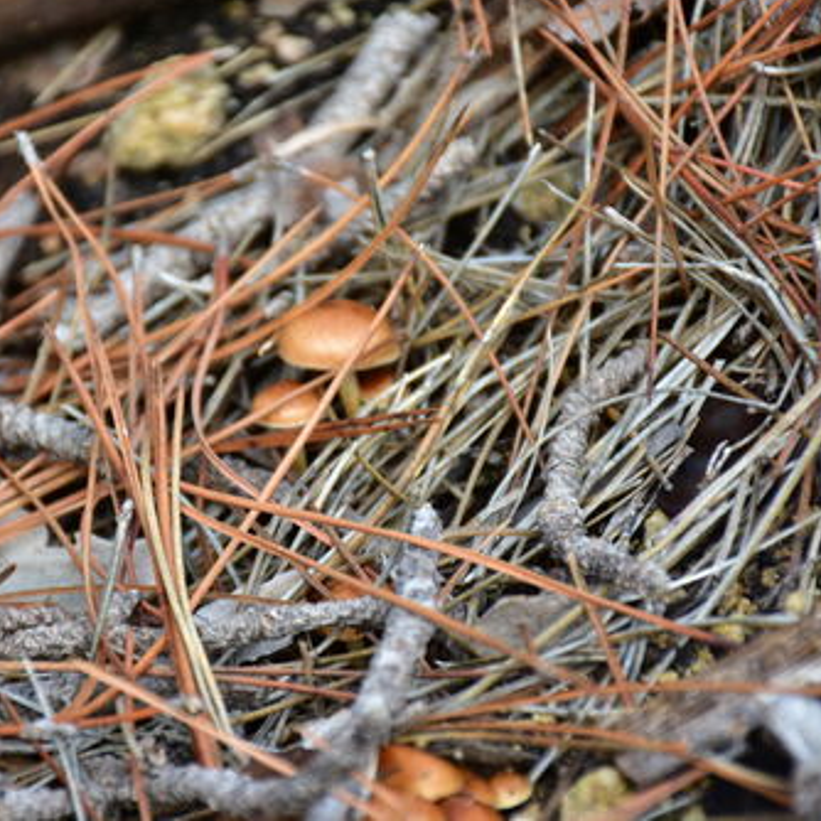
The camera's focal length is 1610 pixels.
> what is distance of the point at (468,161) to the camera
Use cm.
Approximately 35.7 centimetres.
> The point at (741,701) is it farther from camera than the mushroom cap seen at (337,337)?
no
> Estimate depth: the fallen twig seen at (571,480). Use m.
0.303 metres or so.
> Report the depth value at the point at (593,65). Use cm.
Looks like 36.6 centimetres.
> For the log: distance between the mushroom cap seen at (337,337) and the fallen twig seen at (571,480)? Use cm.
About 6.1 centimetres.
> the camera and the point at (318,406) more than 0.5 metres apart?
no
